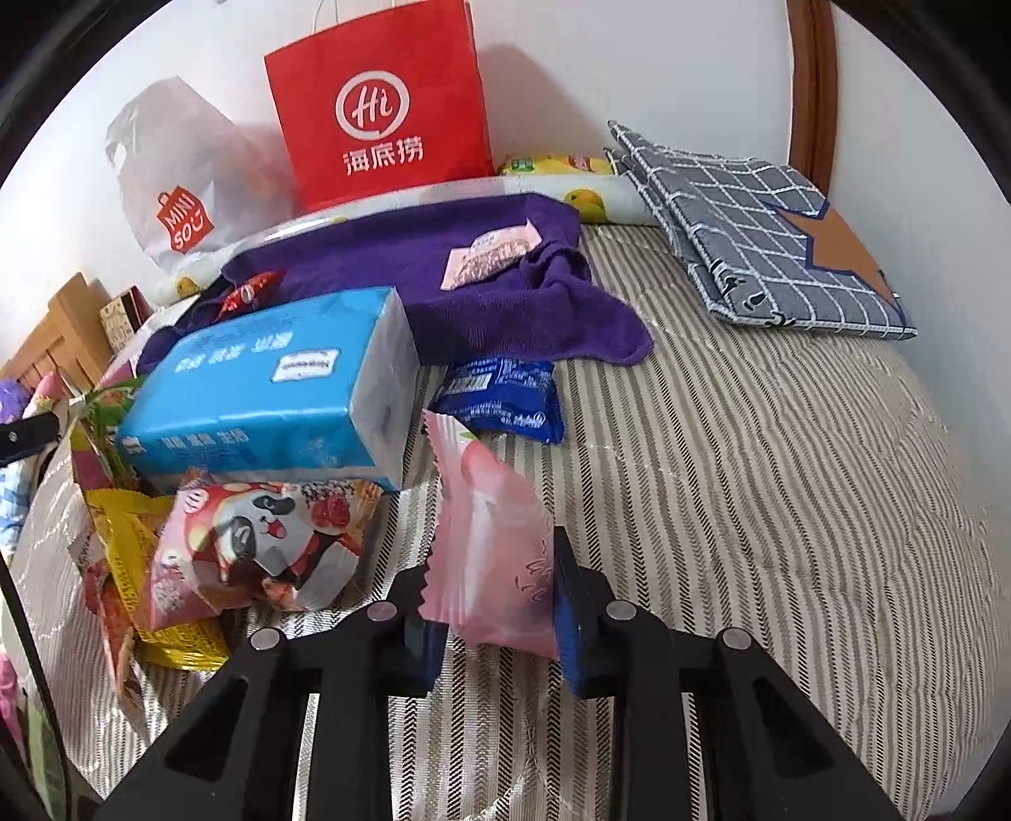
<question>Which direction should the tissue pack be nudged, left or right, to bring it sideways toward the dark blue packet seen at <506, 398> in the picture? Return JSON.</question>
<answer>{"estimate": "right"}</answer>
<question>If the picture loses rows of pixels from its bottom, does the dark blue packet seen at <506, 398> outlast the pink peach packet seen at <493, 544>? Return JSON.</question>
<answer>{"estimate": "yes"}</answer>
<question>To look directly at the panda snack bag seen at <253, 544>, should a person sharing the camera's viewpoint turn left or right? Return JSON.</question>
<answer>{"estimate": "left"}</answer>
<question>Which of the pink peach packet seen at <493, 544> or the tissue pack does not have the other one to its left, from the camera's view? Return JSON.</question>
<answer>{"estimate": "the tissue pack"}</answer>
